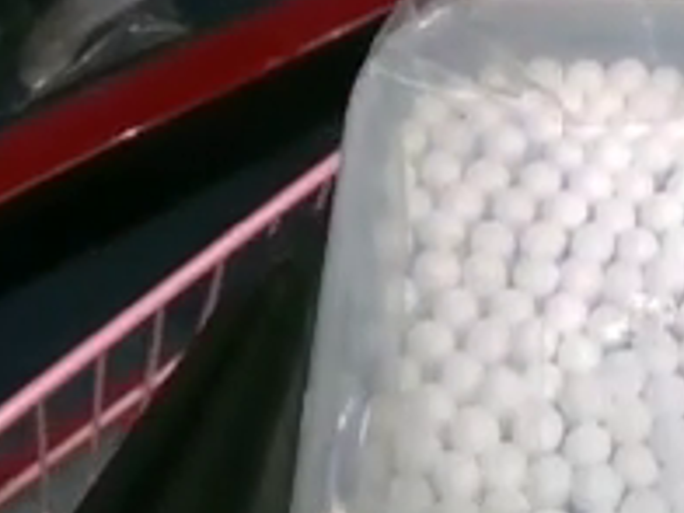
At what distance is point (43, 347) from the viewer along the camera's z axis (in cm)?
105.1

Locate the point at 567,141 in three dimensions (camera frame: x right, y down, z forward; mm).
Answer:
(22, -11, 112)

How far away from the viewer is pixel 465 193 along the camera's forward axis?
11.2 centimetres

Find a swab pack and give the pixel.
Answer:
(612, 329)

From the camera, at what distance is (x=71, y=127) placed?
2.370 feet

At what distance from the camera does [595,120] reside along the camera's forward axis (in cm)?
11.3

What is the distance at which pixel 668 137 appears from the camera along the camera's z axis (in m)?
0.11

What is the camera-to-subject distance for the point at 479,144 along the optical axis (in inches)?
4.48

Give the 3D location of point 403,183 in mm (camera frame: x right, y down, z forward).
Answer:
(6, -7, 115)

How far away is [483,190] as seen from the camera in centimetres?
11.2

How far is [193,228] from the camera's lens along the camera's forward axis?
109.9 cm
